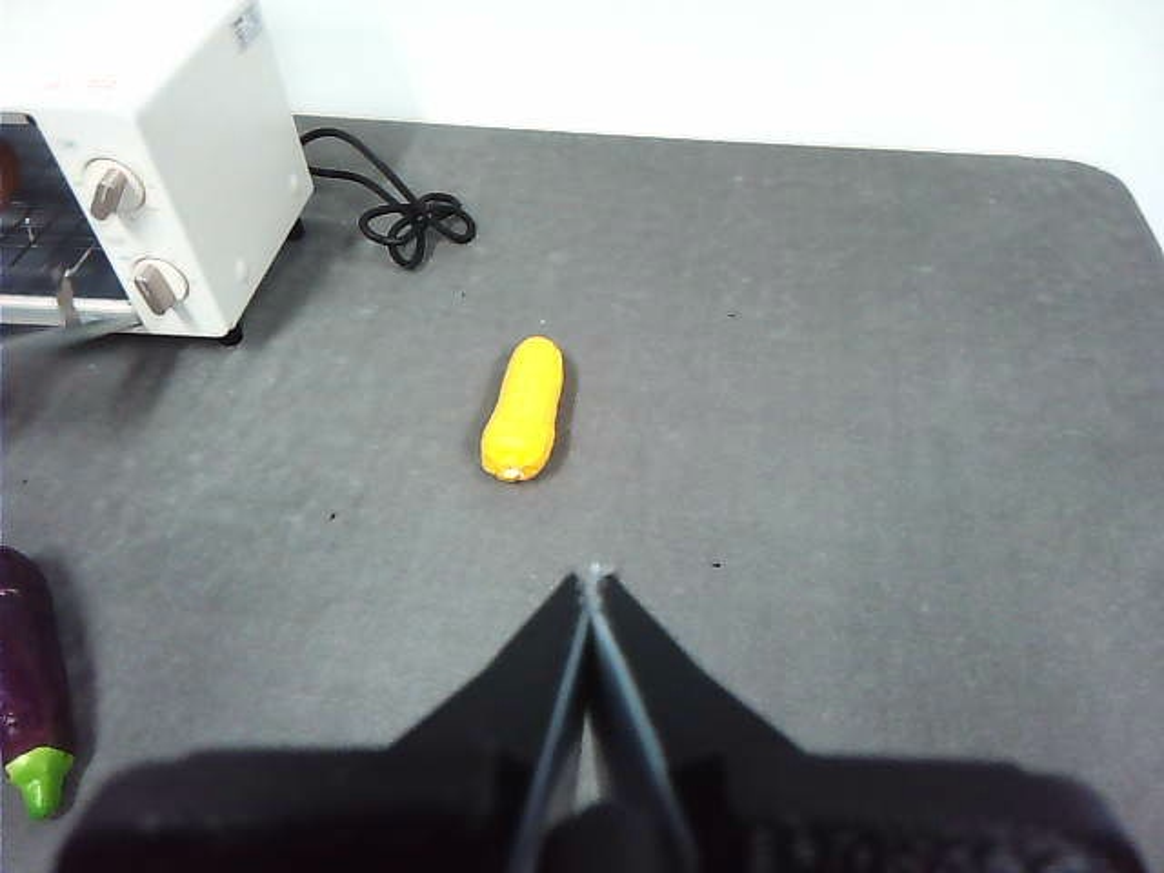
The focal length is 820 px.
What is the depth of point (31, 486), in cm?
53.9
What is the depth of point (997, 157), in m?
0.830
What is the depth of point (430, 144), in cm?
84.0
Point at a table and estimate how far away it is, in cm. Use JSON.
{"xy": [873, 364], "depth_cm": 62.2}
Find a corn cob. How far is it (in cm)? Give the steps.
Position in the image: (522, 410)
Opposite edges: (496, 399), (560, 422)
Size in the image = √((560 - 496)² + (422 - 399)²) = 68 px
Actual size ≈ 4.5 cm
Depth = focal length · actual size / size in the image = 820 · 4.5 / 68 = 54.3 cm
